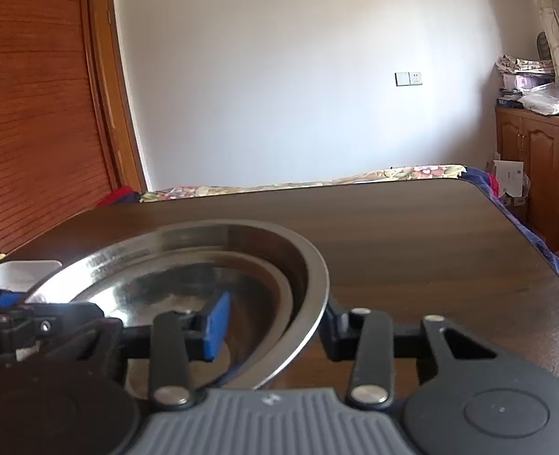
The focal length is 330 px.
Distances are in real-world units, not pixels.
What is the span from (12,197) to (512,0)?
9.242ft

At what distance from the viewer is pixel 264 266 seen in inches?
6.19

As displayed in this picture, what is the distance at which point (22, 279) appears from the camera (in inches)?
10.49

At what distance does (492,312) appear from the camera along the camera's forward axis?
17.1 centimetres

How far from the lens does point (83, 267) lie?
0.167 metres

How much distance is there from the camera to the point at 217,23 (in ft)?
6.273

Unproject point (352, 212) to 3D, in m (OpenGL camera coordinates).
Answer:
(0.078, 0.015, -0.354)

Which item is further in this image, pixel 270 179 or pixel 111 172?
pixel 270 179

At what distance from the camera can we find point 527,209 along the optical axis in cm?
147.7

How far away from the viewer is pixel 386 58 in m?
1.796

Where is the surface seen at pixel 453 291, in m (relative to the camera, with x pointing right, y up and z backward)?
(0.116, -0.043, -0.199)

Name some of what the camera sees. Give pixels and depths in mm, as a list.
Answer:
- large steel bowl [198,238]: 185 mm
- smaller steel bowl [189,288]: 179 mm
- white floral tray [22,272]: 266 mm

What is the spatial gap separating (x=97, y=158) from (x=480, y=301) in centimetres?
145.9

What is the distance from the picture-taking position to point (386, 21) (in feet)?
5.579

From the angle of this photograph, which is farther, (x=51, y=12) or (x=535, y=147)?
(x=535, y=147)

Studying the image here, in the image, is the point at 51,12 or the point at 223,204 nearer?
the point at 223,204

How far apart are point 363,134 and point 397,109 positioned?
272 mm

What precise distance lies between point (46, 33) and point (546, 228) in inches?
94.24
